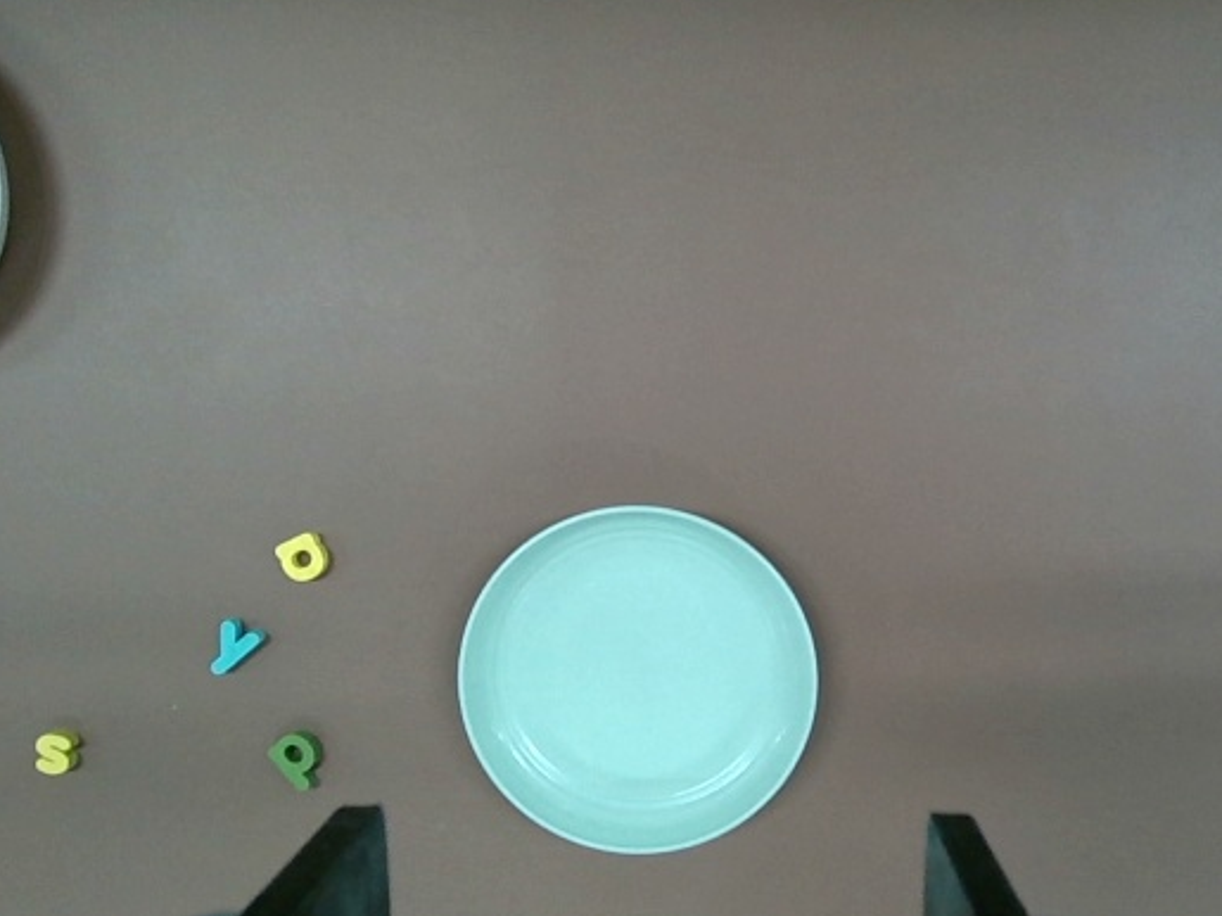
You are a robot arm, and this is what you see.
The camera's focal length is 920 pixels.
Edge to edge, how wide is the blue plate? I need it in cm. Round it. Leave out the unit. 20
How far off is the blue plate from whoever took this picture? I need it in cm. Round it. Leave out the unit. 53
